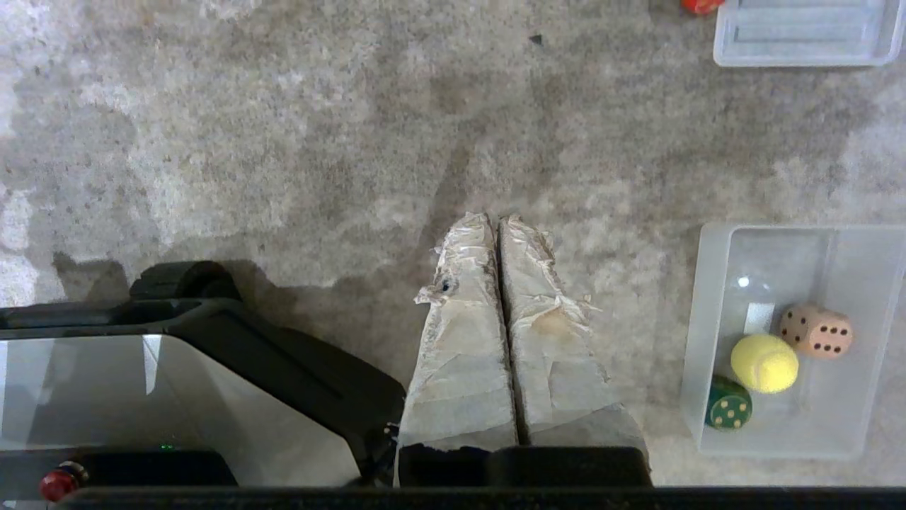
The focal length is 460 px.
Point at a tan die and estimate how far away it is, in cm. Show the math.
Location: (815, 330)
Edge pixels: (808, 355), (823, 308)
Apparent size = √((823 − 808)² + (355 − 308)²) = 49 px
Real size ≈ 5.5 cm
Depth = focal length × real size ÷ apparent size = 460 × 5.5 ÷ 49 = 51.6 cm
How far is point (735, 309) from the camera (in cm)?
56.3
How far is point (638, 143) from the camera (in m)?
0.52
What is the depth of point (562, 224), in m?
0.54
